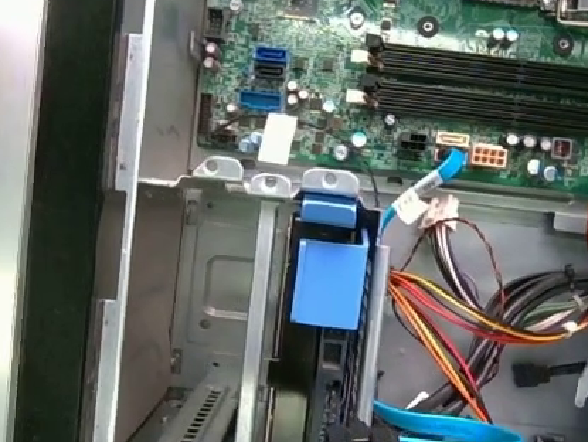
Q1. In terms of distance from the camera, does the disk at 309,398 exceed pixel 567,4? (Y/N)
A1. N

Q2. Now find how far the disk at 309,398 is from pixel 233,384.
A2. 15.6 centimeters

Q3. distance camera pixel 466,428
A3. 21.2 centimeters

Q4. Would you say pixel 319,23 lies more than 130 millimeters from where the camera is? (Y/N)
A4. Y

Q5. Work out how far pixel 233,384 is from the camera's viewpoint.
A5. 32.3 centimeters

